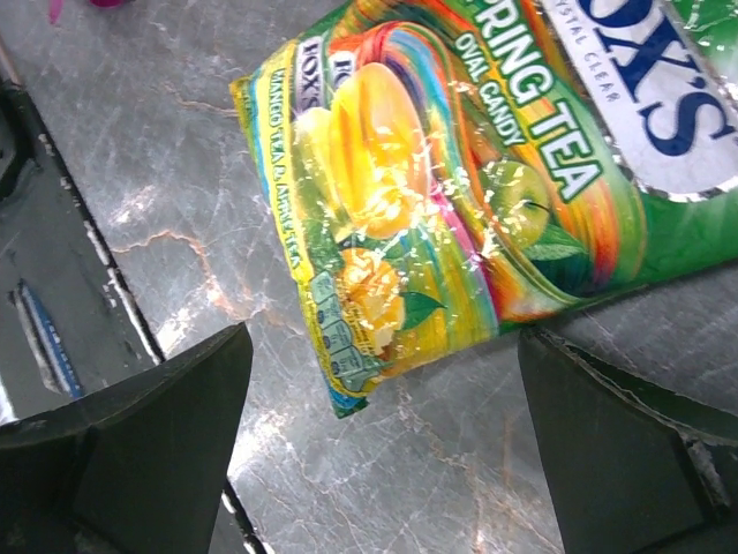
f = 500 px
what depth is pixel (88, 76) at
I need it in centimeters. ~27.3 cm.
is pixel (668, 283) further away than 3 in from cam Yep.
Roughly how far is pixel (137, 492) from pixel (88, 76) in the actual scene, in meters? ~0.263 m.
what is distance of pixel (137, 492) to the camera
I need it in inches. ~3.3 in.
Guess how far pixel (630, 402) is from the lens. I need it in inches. ~3.3 in.
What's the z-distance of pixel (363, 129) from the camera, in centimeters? ~14.8 cm.
